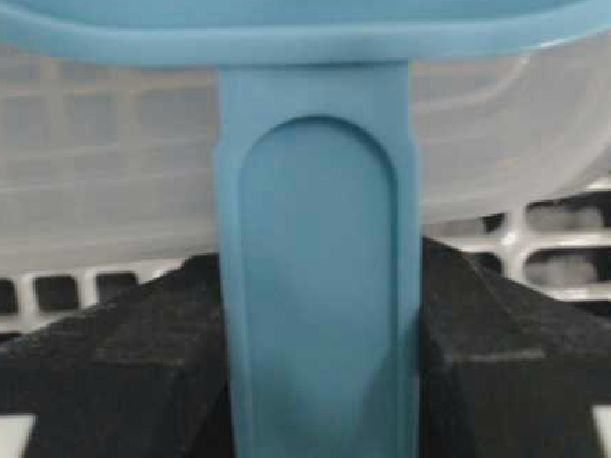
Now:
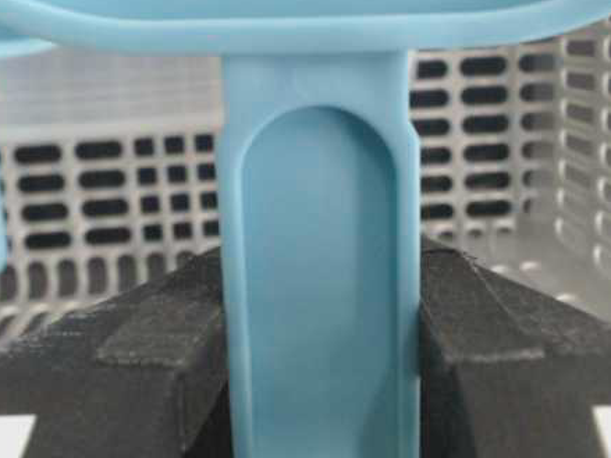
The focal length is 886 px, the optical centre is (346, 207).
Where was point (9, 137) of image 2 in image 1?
out of view
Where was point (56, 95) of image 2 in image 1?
out of view
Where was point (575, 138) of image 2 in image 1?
out of view
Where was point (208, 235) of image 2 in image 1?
hidden
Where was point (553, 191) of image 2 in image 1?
out of view
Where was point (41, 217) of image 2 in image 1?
out of view
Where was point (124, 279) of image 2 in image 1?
out of view
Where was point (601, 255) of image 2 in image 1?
out of view
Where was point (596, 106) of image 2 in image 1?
out of view
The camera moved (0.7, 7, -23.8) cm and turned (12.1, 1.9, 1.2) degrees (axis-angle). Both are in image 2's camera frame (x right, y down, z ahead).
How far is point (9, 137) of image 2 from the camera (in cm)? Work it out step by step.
In image 1: out of view, so can't triangulate
Depth ≈ 35.6 cm
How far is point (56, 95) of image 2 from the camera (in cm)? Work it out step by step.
In image 1: out of view, so can't triangulate
Depth ≈ 35.5 cm
